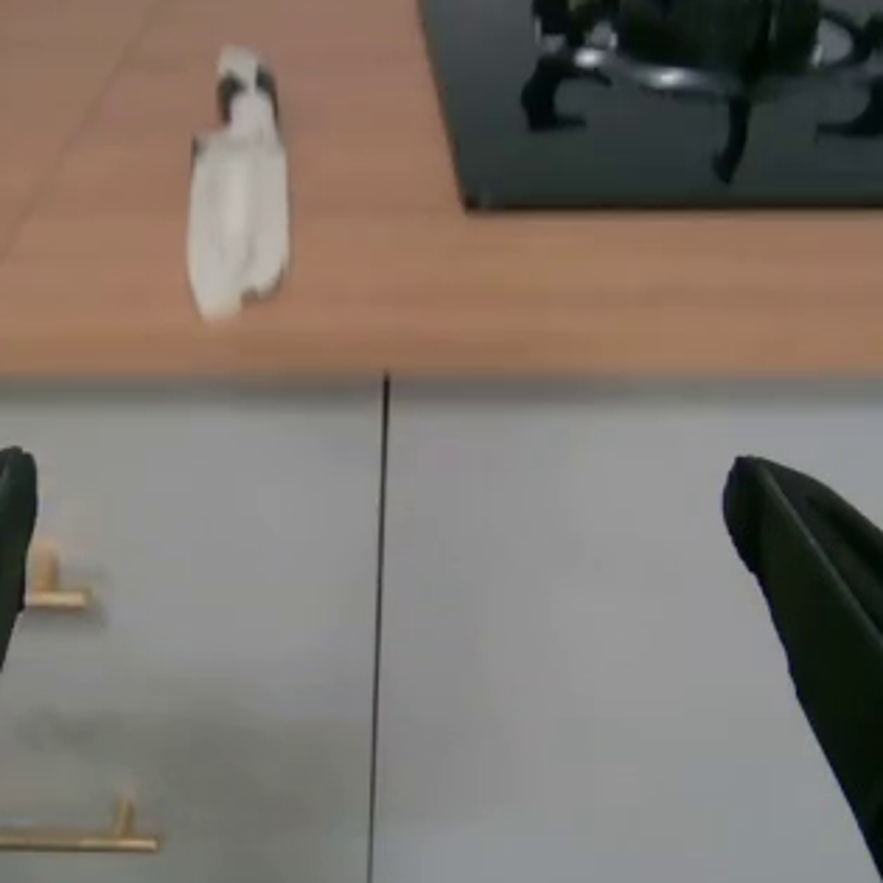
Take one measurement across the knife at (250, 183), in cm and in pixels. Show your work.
True size ≈ 4.1 cm
Opposite edges: (192, 183), (287, 183)
Size in pixels = 287 - 192 = 95 px
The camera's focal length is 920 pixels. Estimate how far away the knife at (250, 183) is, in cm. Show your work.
Distance from the camera = focal length * true size / size in pixels = 920 * 4.1 / 95 = 39.7 cm
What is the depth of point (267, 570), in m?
0.420
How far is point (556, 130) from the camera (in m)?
0.438
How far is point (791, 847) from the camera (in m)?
0.650
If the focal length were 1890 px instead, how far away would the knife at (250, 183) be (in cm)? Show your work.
Distance from the camera = focal length * true size / size in pixels = 1890 * 4.1 / 95 = 81.6 cm
